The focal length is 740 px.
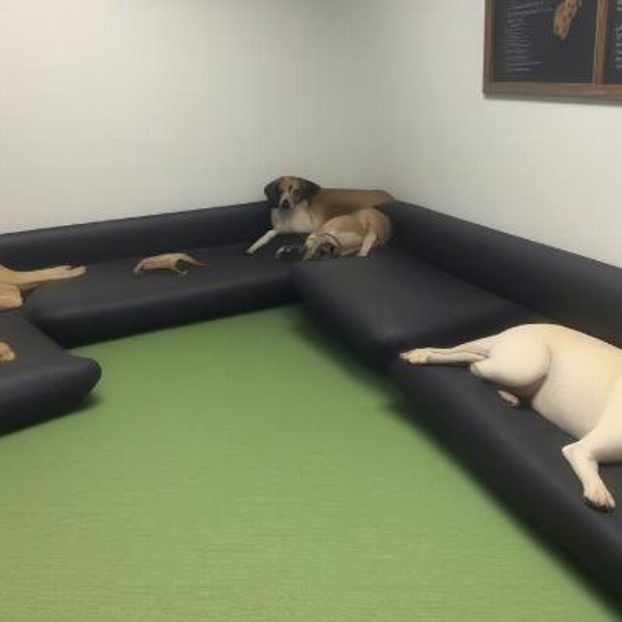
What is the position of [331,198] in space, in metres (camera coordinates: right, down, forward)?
(0.13, -0.69, 4.59)

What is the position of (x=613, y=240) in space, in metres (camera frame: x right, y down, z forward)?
(1.22, -0.29, 2.94)

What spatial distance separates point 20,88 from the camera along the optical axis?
4.22m

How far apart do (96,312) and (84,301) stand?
10 cm

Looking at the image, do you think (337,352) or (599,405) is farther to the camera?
(337,352)

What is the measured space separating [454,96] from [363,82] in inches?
40.0

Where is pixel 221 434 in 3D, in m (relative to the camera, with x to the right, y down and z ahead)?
(-0.35, 0.49, 2.94)

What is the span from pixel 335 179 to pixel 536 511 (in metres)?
3.33

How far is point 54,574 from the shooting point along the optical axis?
2188 millimetres

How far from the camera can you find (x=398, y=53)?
14.1ft

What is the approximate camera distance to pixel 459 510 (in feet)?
7.84

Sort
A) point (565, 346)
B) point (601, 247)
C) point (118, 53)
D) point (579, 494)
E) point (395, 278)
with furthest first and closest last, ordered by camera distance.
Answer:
1. point (118, 53)
2. point (395, 278)
3. point (601, 247)
4. point (565, 346)
5. point (579, 494)

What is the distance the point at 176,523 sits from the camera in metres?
2.40

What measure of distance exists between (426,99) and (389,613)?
297cm

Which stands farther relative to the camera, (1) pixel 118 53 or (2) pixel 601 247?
(1) pixel 118 53

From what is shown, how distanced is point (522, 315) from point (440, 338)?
413 mm

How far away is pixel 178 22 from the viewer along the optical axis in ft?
14.7

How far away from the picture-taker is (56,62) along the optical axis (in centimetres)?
426

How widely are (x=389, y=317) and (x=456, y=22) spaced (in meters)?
1.66

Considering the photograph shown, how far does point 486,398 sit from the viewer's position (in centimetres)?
255

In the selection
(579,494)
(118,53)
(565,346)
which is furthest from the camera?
(118,53)

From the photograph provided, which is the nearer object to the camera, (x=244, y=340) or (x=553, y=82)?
(x=553, y=82)

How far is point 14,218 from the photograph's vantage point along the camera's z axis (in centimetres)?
436
